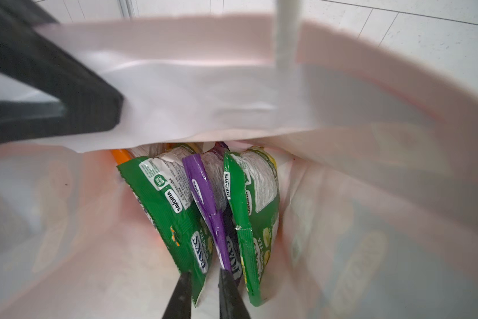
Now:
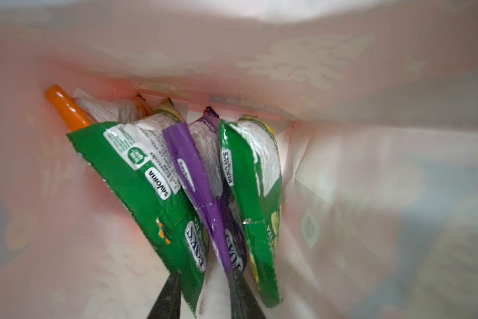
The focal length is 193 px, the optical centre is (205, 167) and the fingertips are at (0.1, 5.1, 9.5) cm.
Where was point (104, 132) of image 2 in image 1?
[139, 163]
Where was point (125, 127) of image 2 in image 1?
[153, 160]
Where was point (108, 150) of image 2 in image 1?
[141, 176]
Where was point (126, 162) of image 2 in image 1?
[152, 185]
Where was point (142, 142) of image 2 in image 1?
[164, 171]
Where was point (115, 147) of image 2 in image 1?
[146, 174]
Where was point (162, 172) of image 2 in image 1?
[177, 192]
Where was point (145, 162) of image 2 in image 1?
[165, 185]
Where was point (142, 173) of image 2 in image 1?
[163, 193]
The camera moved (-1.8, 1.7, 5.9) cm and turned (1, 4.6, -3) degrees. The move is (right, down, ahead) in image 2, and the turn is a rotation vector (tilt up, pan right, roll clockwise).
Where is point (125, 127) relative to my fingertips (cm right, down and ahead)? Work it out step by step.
In image 1: (153, 160)
Lens distortion: small, but non-square pixels can throw off triangulation
Estimated depth: about 11.2 cm
Right of the camera = (x - centre x) * depth / focal length = (125 - 205) * 11.2 / 193 = -4.6 cm
Down from the camera = (y - centre y) * depth / focal length = (127 - 167) * 11.2 / 193 = -2.3 cm
Offset = (right, down, depth) - fingertips = (-4.6, -2.3, 11.2) - (0.1, 5.1, 9.5) = (-4.7, -7.4, 1.7) cm
If I closed now, would that point be between the fingertips? no
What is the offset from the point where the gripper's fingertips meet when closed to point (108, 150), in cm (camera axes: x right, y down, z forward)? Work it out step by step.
In image 1: (141, 176)
Lens distortion: small, but non-square pixels can throw off triangulation
Estimated depth: about 10.3 cm
Right of the camera = (x - centre x) * depth / focal length = (108 - 205) * 10.3 / 193 = -5.2 cm
Down from the camera = (y - centre y) * depth / focal length = (150 - 167) * 10.3 / 193 = -0.9 cm
Offset = (right, down, depth) - fingertips = (-5.2, -0.9, 10.3) - (0.1, 5.1, 9.5) = (-5.3, -6.0, 0.8) cm
If I closed now, would that point be between the fingertips? no
